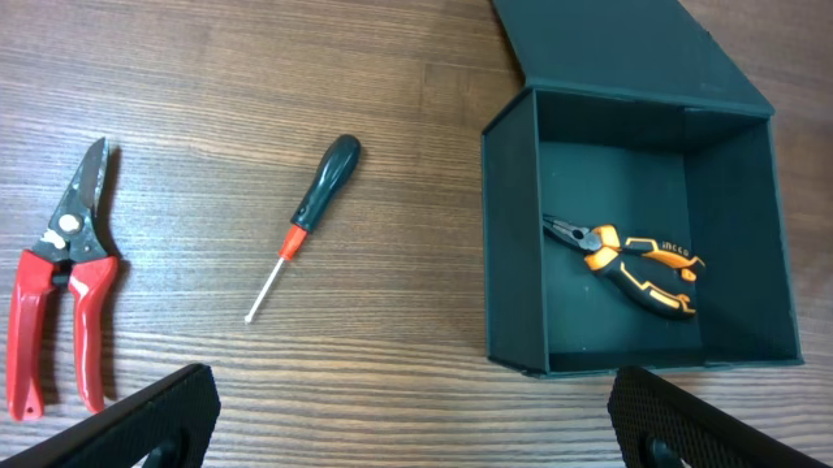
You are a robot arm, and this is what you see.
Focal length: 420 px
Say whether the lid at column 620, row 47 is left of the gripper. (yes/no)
No.

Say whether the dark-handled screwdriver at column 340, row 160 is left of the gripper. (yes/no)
Yes.

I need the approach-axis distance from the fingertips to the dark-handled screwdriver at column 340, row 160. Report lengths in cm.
Roughly 21.6 cm ahead of the tips.

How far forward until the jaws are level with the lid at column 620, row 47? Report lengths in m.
Roughly 0.272 m ahead of the tips.

